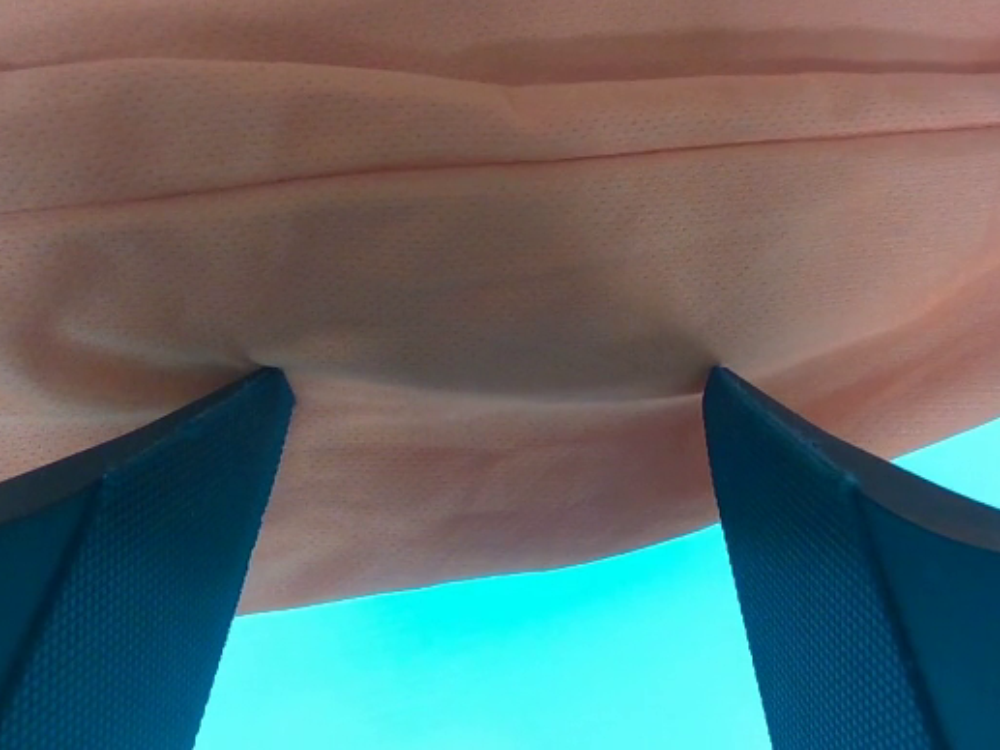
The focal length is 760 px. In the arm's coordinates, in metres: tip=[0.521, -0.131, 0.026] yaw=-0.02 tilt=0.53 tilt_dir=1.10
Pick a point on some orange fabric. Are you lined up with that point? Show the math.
Orange fabric: pixel (492, 130)
Going straight down, the gripper lands at: (489, 378)
Gap right in the picture ≈ -0.001 m
Gap up in the picture ≈ 0.049 m
Picture right, in the arm's axes = (cos(yaw), sin(yaw)) = (cos(-0.02), sin(-0.02)) = (1.000, -0.020)
Picture up, in the arm's axes = (-sin(yaw), cos(yaw)) = (0.020, 1.000)
Move = gap right × picture right + gap up × picture up = -0.001 × (1.000, -0.020) + 0.049 × (0.020, 1.000) = (0.000, 0.049) m
Target = tip + move = (0.521, -0.131) + (0.000, 0.049) = (0.521, -0.082) m
Length of the move = √(0.000² + 0.049²) = 0.049 m
Lined up (within 0.02 m)? 0.049 ≥ 0.02, so no
